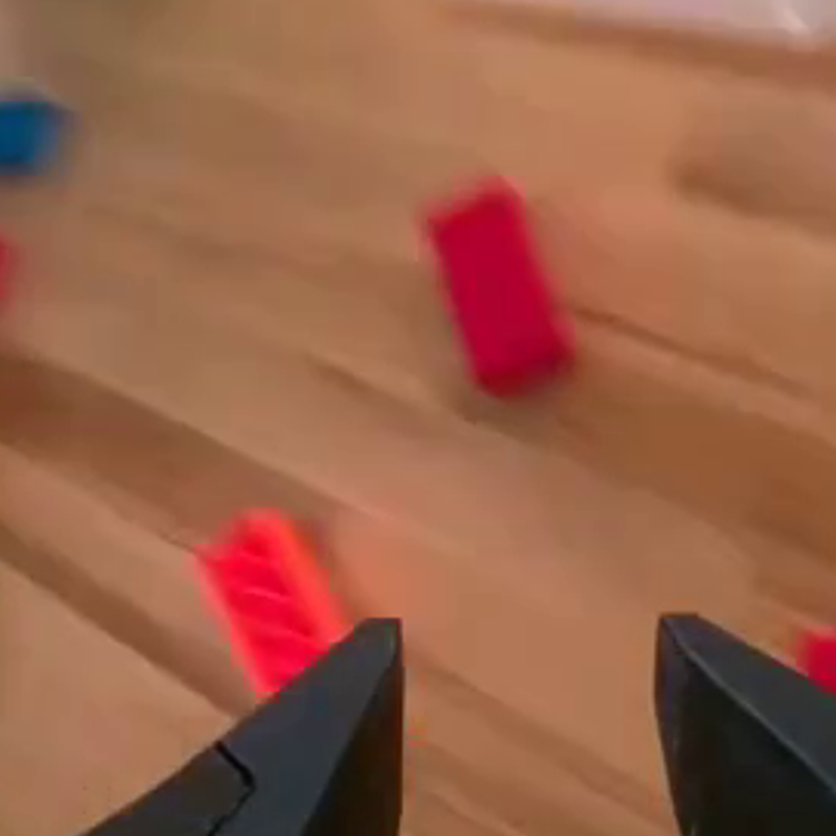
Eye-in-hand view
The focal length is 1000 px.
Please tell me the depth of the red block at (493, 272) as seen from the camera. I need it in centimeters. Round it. 32 cm
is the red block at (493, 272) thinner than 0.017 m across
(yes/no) no
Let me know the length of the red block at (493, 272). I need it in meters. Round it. 0.07 m
